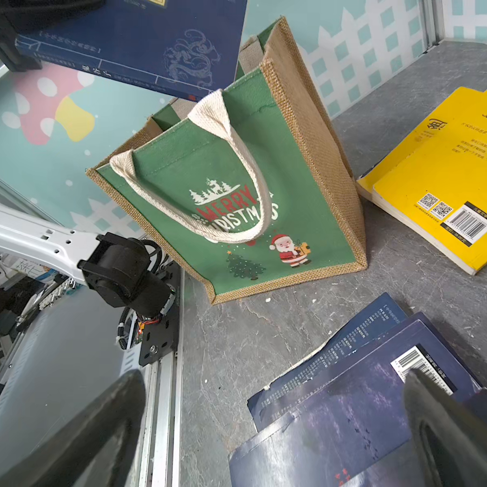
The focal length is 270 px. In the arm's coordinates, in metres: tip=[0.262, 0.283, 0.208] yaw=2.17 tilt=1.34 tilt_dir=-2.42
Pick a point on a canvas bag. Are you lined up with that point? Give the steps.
Canvas bag: at (190, 176)
Where the gripper would land, going straight down: (379, 476)
Error right in the image: about -0.104 m
Error up in the image: about 0.216 m
Image right, in the arm's axes = (cos(yaw), sin(yaw)) = (cos(2.17), sin(2.17)) = (-0.564, 0.826)
Image up, in the arm's axes = (-sin(yaw), cos(yaw)) = (-0.826, -0.564)
Move = error right * image right + error up * image up = -0.104 * (-0.564, 0.826) + 0.216 * (-0.826, -0.564) = (-0.120, -0.208) m
Target = tip + move = (0.262, 0.283) + (-0.120, -0.208) = (0.142, 0.075) m
Length of the move = sqrt((-0.120)^2 + (-0.208)^2) = 0.240 m
Lined up (within 0.02 m)? 0.240 >= 0.02, so no
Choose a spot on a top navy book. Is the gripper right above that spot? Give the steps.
Top navy book: at (166, 46)
Where the gripper would land, going straight down: (379, 476)
Error right in the image: about -0.069 m
Error up in the image: about 0.265 m
Image right, in the arm's axes = (cos(yaw), sin(yaw)) = (cos(2.17), sin(2.17)) = (-0.564, 0.826)
Image up, in the arm's axes = (-sin(yaw), cos(yaw)) = (-0.826, -0.564)
Move = error right * image right + error up * image up = -0.069 * (-0.564, 0.826) + 0.265 * (-0.826, -0.564) = (-0.180, -0.206) m
Target = tip + move = (0.262, 0.283) + (-0.180, -0.206) = (0.082, 0.077) m
Length of the move = sqrt((-0.180)^2 + (-0.206)^2) = 0.274 m
Lined up (within 0.02 m)? 0.274 >= 0.02, so no
